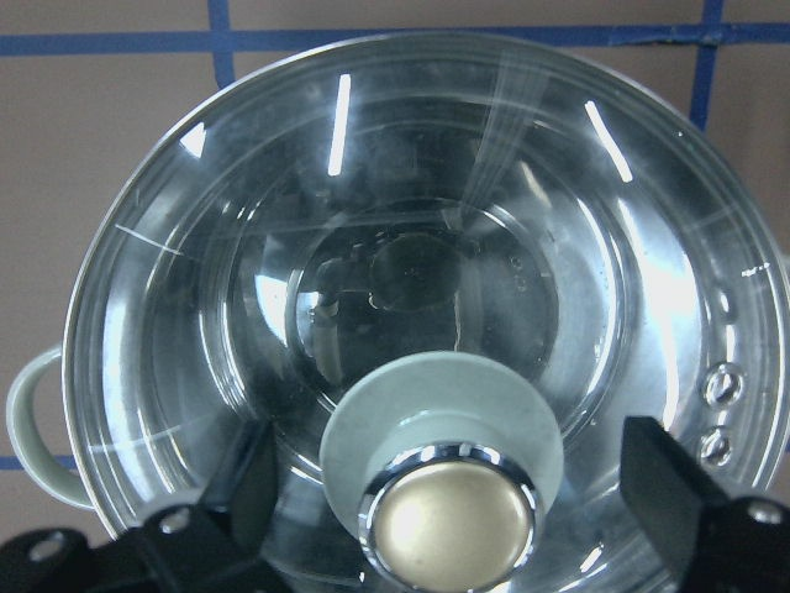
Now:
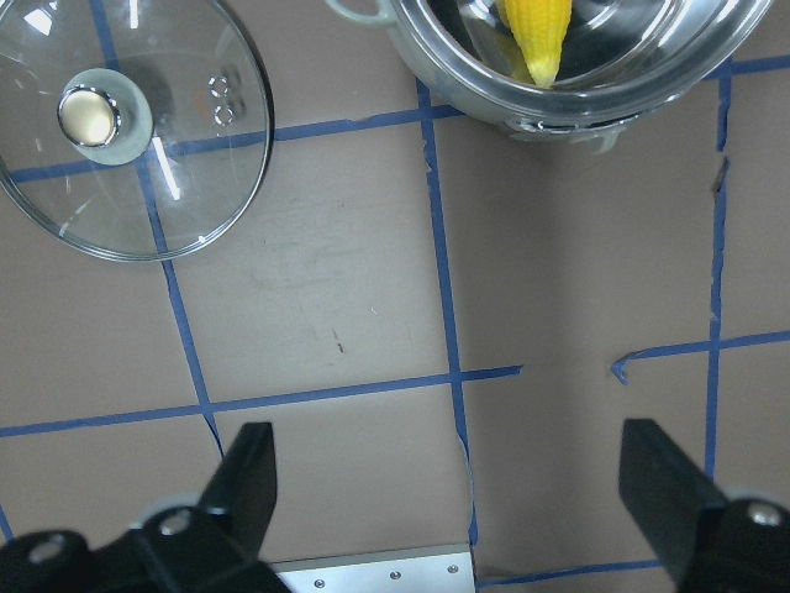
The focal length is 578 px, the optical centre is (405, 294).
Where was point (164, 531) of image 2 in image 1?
on the gripper
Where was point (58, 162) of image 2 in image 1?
out of view
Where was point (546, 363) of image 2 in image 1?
out of view
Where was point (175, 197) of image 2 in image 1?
out of view
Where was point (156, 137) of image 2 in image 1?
out of view
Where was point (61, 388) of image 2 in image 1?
out of view
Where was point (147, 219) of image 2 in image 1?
out of view
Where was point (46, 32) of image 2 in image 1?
out of view
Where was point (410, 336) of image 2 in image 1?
out of view
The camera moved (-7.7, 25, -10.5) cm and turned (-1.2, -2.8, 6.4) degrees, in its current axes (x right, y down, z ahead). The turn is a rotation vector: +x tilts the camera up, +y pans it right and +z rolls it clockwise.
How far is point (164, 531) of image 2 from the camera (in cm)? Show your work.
In image 1: it moves with the camera, so can't triangulate
Depth by eye ≈ 9.6 cm
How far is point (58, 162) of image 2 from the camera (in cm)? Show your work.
In image 1: out of view, so can't triangulate
Depth by eye ≈ 48.0 cm
